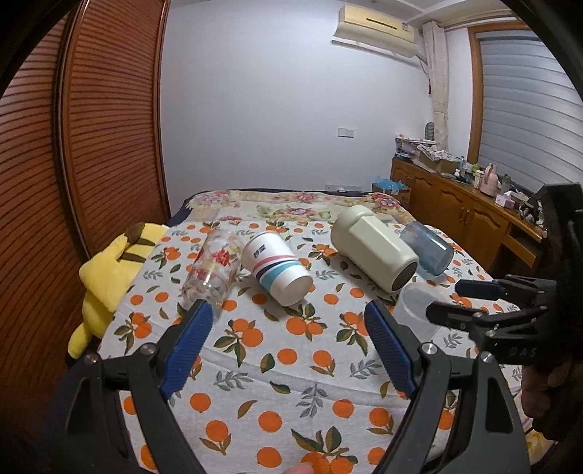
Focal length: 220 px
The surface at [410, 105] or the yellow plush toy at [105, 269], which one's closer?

The nearer one is the yellow plush toy at [105, 269].

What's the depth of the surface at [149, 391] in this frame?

I'd estimate 4.8 centimeters.

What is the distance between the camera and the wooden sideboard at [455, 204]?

131.4 centimeters or so.

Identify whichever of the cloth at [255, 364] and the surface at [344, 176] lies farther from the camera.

The surface at [344, 176] is deeper.

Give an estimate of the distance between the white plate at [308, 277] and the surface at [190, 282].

This photo doesn't show any white plate.

